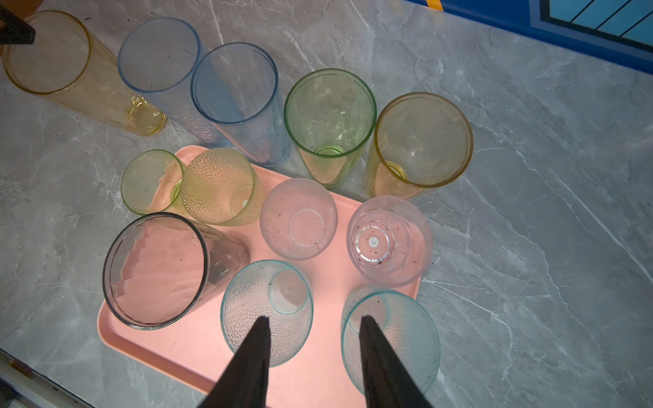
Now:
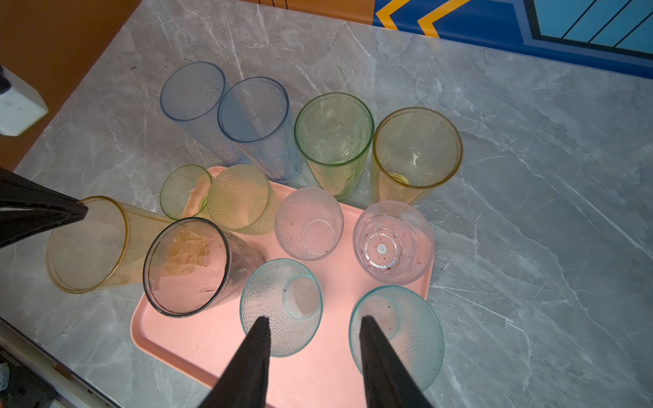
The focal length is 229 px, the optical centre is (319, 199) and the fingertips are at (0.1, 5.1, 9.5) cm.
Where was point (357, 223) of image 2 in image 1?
[352, 218]
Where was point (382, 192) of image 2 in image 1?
[378, 185]
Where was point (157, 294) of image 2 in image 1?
[121, 301]
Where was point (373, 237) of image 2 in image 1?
[365, 230]
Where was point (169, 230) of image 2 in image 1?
[134, 227]
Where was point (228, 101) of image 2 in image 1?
[203, 70]
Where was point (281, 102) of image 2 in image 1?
[268, 74]
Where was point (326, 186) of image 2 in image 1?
[318, 175]
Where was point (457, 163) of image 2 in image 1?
[466, 160]
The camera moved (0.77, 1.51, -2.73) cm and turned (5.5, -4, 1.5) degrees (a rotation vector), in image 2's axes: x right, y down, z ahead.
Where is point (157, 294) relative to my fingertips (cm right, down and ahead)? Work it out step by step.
In image 1: (121, 301)
Lens distortion: small
Without the rotation = (121, 301) rotated by (-5.5, 4, -1.5) degrees = (142, 327)
Disparity in y = 327 - 294 = 33 px
Pixels from centre = 327 - 199 = 128 px
Depth = (focal length * move down - pixels from centre * move ahead) / disparity = (229 * 1.51 - 128 * (-2.73)) / 33 = (345.79 - (-349.44)) / 33 = 695.23 / 33 = 21.1 cm
Right of the camera ≈ -15.0 cm
Down from the camera ≈ 8.2 cm
Offset = (right, down, depth) - fingertips = (-15.0, 8.2, 21.1) - (0.1, 5.1, 9.5) = (-15.1, 3.1, 11.6) cm
Would the fingertips close on that exact spot? no
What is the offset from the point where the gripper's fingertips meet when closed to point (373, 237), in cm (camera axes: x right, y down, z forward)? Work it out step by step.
In image 1: (365, 230)
Lens distortion: small
Without the rotation = (365, 230) rotated by (-5.5, 4, -1.5) degrees = (384, 252)
Disparity in y = 252 - 237 = 15 px
Pixels from centre = 252 - 199 = 53 px
Depth = (focal length * move down - pixels from centre * move ahead) / disparity = (229 * 1.51 - 53 * (-2.73)) / 15 = (345.79 - (-144.69)) / 15 = 490.48 / 15 = 32.7 cm
Right of the camera ≈ 7.8 cm
Down from the camera ≈ 5.1 cm
Offset = (right, down, depth) - fingertips = (7.8, 5.1, 32.7) - (0.1, 5.1, 9.5) = (7.7, 0.0, 23.2) cm
Would the fingertips close on that exact spot? no
